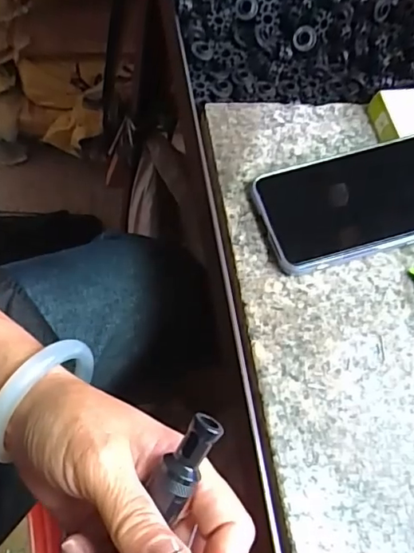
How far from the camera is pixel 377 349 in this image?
32.8 cm

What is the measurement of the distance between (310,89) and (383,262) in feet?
0.566

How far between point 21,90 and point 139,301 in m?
0.960

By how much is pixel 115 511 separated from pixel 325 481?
14.0 centimetres

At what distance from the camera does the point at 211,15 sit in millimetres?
446

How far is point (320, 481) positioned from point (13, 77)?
3.881 ft

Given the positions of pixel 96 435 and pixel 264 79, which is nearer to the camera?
pixel 96 435

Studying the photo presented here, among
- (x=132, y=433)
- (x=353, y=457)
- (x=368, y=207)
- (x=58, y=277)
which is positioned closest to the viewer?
(x=132, y=433)

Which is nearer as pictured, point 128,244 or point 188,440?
point 188,440

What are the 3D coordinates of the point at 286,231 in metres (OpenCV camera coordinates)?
(0.051, -0.028, 0.346)

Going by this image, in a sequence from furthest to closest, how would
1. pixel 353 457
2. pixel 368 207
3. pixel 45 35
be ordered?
pixel 45 35, pixel 368 207, pixel 353 457

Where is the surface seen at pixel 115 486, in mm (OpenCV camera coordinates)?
(-35, 79, 188)

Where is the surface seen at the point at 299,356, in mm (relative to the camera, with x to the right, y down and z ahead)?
(55, 49, 314)

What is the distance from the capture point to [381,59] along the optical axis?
46.2 centimetres

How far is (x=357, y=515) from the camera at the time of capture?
276mm

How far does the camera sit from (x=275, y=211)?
352 mm

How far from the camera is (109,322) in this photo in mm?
430

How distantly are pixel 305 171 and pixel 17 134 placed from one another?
3.618ft

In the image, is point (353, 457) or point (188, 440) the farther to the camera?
point (353, 457)

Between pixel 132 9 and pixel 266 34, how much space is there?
73.4 cm

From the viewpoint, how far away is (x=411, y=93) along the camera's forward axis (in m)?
0.422

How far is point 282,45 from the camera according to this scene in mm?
460

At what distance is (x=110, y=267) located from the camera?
449mm
